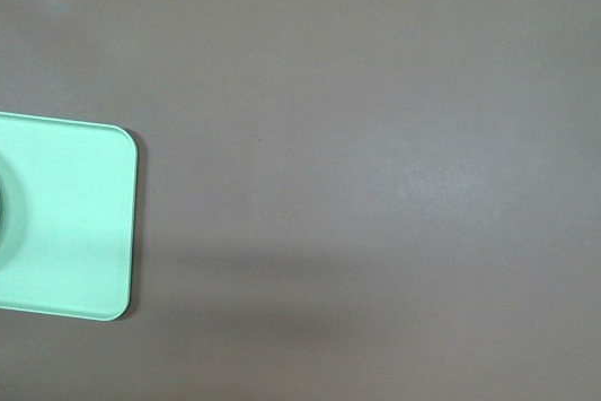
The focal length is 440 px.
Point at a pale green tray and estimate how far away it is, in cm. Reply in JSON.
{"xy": [63, 174], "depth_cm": 58.6}
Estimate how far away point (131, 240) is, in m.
0.596
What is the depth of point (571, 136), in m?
0.565
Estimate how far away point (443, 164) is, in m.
0.574
